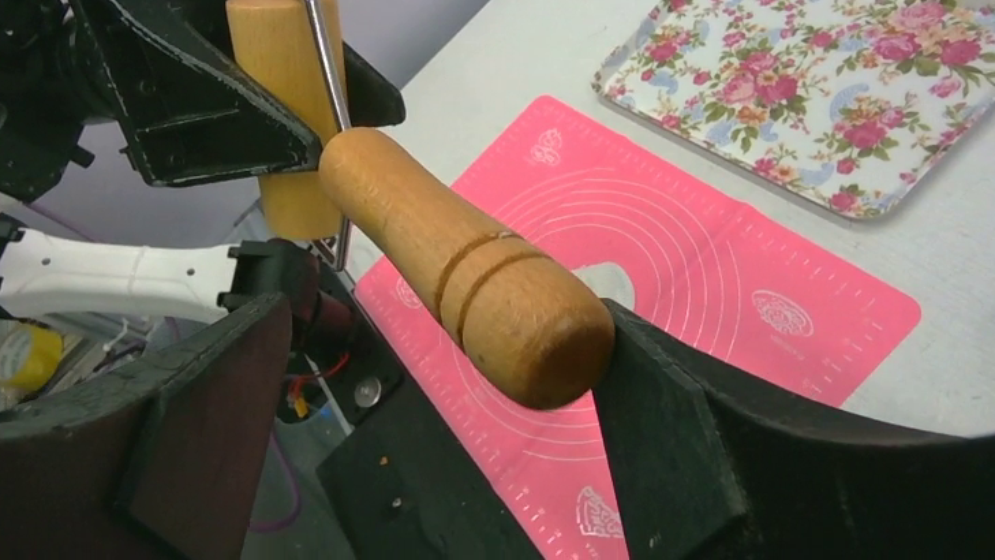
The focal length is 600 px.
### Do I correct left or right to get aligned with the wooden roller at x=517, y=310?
Right

